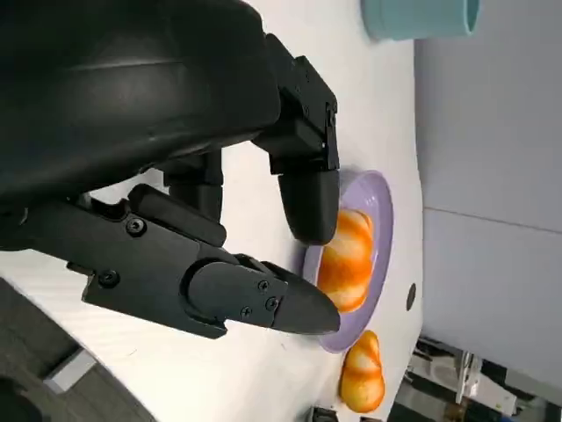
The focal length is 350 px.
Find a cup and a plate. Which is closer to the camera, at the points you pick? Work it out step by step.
Cup: pixel (395, 19), depth: about 32.0 cm
Plate: pixel (363, 191), depth: about 39.0 cm
Depths: 32.0 < 39.0
Closer: cup
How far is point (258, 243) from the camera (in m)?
0.268
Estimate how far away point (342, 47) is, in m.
0.322
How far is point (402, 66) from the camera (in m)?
0.453
